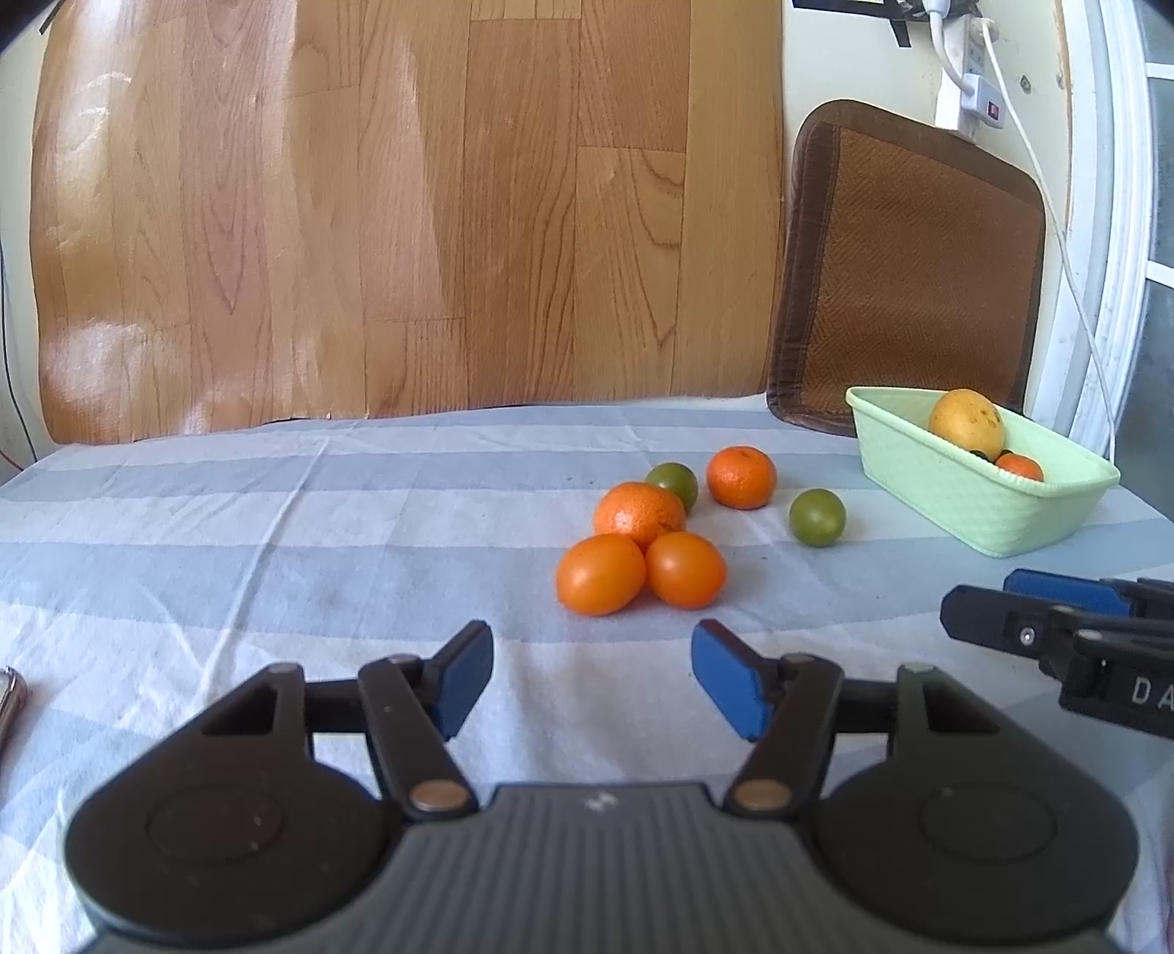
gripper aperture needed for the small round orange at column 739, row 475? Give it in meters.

0.038

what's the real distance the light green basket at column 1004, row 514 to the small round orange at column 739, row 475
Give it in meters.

0.149

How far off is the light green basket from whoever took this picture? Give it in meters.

0.230

